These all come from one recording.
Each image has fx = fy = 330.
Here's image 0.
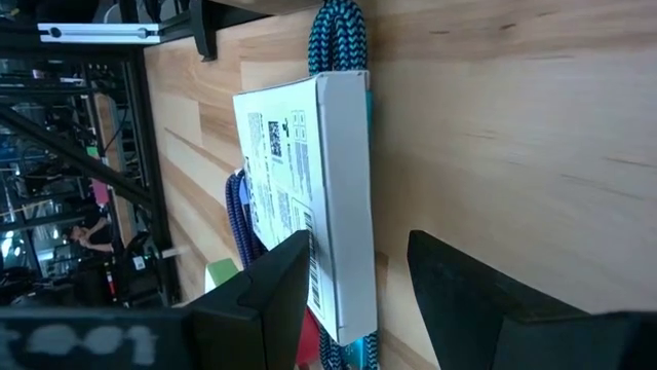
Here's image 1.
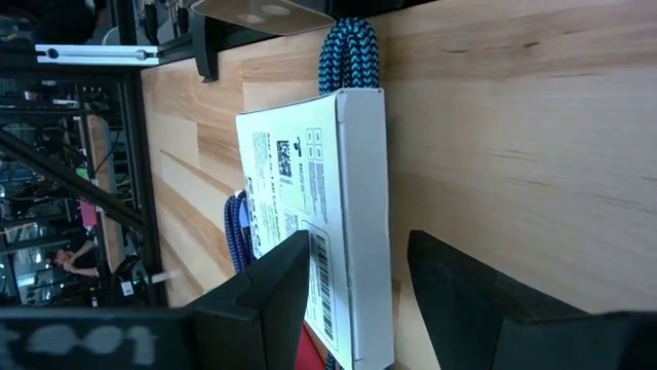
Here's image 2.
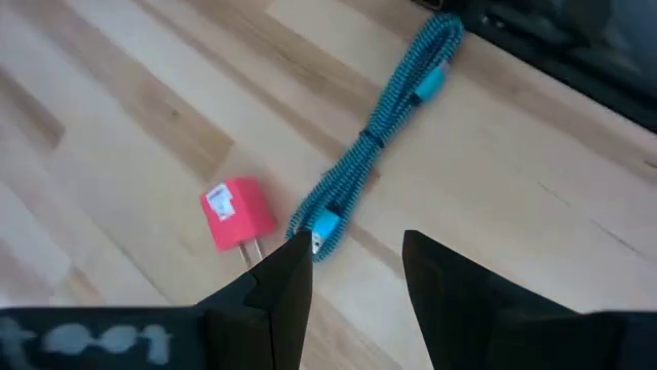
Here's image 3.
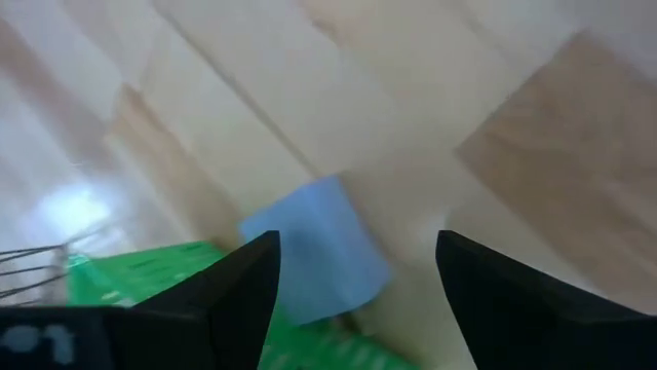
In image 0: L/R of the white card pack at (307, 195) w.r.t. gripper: left
